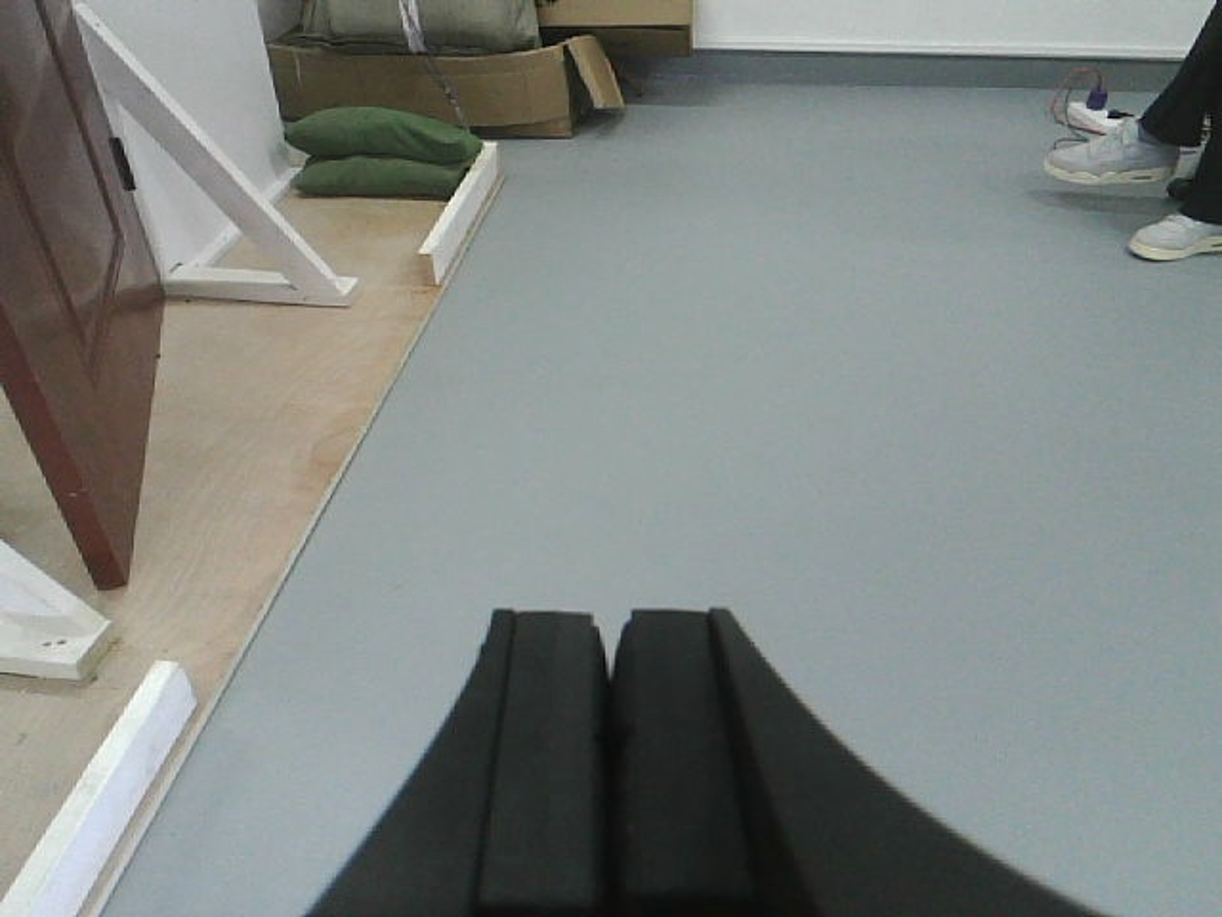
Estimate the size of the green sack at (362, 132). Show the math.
Actual size ≈ 47.4 cm
Edges: (287, 129), (478, 139)
Size in the image = √((478 - 287)² + (139 - 129)²) = 191 px
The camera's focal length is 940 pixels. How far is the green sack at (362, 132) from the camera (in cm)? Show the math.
Depth = focal length · actual size / size in the image = 940 · 47.4 / 191 = 233.3 cm
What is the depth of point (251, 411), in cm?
166.5
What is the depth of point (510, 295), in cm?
201.7
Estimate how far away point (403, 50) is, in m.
2.651
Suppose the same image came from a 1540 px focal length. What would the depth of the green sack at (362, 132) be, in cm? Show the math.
Depth = focal length · actual size / size in the image = 1540 · 47.4 / 191 = 382.2 cm
